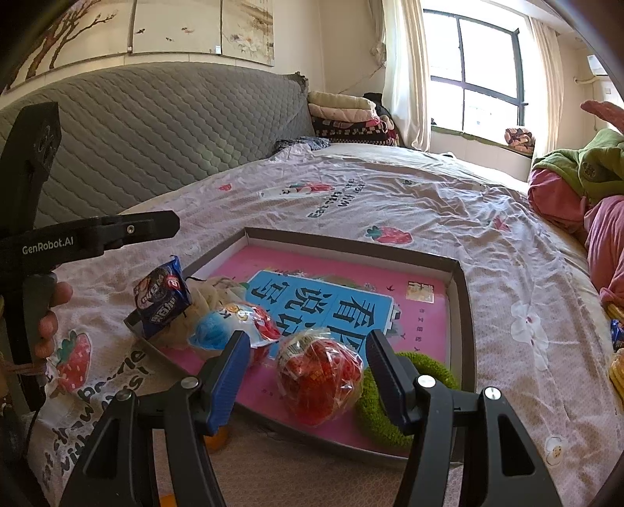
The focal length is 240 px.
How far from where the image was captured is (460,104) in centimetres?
208.5

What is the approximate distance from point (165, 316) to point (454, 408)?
0.728 feet

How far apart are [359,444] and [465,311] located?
0.150 m

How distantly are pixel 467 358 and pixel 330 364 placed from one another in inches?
4.47

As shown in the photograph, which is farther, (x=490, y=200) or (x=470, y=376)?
(x=490, y=200)

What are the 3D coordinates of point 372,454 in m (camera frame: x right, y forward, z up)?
(0.033, 0.095, -0.094)

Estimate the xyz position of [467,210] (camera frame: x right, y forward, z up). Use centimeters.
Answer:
(36.2, 44.9, 14.4)

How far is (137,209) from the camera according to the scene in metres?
0.557

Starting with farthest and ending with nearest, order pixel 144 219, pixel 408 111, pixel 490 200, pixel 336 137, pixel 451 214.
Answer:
pixel 408 111, pixel 336 137, pixel 490 200, pixel 451 214, pixel 144 219

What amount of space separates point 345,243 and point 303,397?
8.52 inches

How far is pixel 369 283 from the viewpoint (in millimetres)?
267

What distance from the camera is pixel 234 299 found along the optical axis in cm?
21.7

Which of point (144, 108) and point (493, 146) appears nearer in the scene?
point (144, 108)

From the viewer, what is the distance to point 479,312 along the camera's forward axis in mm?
217

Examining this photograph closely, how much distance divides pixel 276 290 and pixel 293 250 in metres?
0.084

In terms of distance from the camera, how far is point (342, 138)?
1633mm

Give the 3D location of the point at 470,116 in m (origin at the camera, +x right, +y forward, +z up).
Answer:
(2.121, 2.114, 2.066)

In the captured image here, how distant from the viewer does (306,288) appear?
26.7 centimetres

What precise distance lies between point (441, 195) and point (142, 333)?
0.638 meters

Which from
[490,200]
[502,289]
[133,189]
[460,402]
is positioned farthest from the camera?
[133,189]

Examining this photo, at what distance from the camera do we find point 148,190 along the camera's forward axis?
2.102 feet

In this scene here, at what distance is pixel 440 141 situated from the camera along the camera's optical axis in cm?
204.4

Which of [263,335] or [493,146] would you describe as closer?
[263,335]
